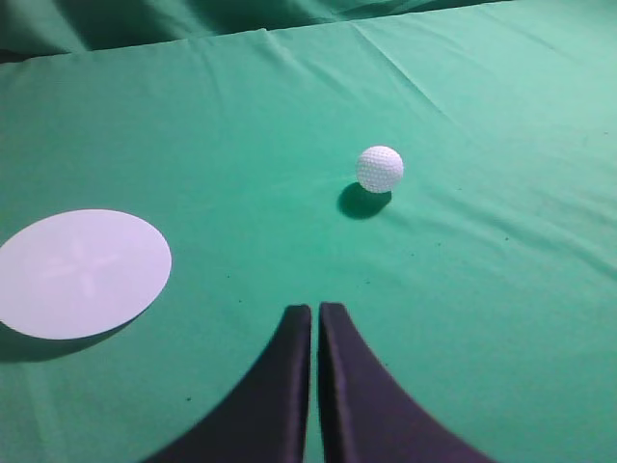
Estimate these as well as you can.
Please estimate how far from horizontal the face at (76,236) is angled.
About 7 deg

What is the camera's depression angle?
About 44 deg

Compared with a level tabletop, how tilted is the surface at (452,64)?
About 0 deg

